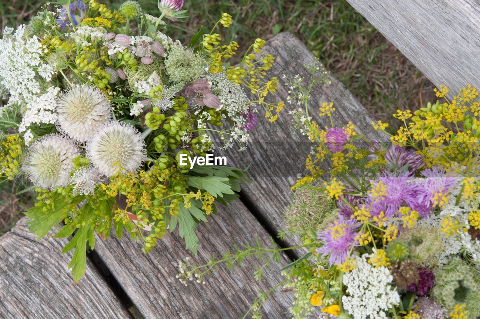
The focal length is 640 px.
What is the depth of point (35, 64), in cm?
57.0
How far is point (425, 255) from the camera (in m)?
0.506
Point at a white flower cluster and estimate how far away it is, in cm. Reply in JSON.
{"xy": [230, 95], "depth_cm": 59.3}
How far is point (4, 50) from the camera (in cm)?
58.3
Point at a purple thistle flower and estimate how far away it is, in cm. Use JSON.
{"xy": [393, 193], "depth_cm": 52.6}
